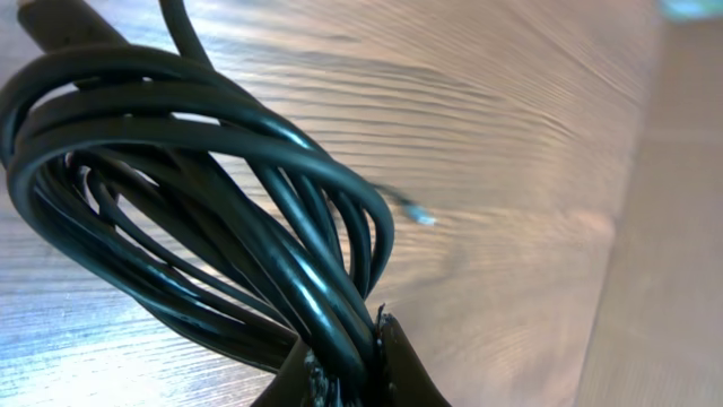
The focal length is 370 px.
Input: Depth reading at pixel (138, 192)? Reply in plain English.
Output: The distance from the camera to pixel (138, 192) is 9.0 centimeters.
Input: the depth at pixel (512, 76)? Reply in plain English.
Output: Pixel (512, 76) is at a depth of 39.2 centimeters.
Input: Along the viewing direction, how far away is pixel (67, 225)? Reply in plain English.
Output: The range from the camera to pixel (67, 225) is 9.7 centimeters.
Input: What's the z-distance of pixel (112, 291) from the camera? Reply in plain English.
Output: The range from the camera to pixel (112, 291) is 19.6 centimeters.
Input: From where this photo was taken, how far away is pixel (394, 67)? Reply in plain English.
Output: Pixel (394, 67) is at a depth of 28.8 centimeters.
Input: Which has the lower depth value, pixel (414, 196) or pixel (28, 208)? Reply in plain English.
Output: In the depth comparison of pixel (414, 196) and pixel (28, 208), the closer one is pixel (28, 208).
